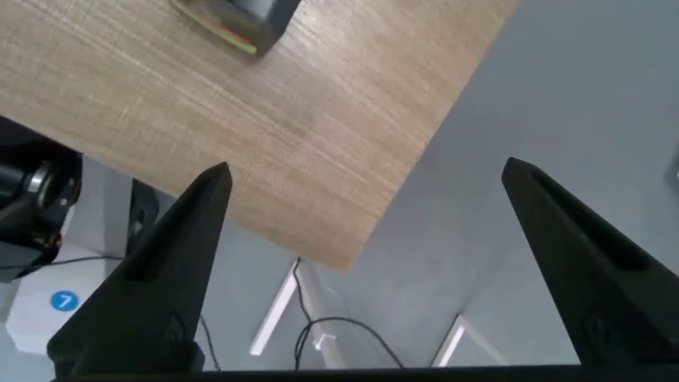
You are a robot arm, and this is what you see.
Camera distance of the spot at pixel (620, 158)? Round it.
52 in
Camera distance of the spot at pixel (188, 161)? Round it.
9 in
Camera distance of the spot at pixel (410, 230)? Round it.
43 in
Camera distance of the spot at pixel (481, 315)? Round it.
49 in
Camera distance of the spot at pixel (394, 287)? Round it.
44 in
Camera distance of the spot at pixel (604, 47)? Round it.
46 in
